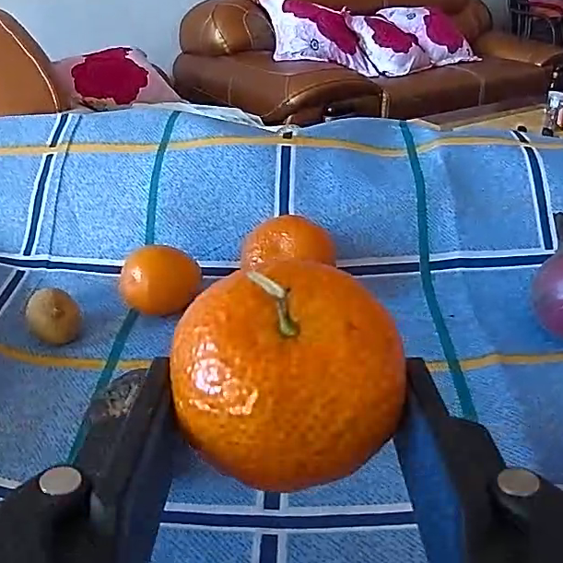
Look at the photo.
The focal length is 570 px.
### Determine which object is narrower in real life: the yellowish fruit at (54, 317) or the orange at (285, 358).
The yellowish fruit

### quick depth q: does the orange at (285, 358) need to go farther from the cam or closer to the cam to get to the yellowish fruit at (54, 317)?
Farther

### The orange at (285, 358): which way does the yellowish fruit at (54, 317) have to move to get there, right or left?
Right

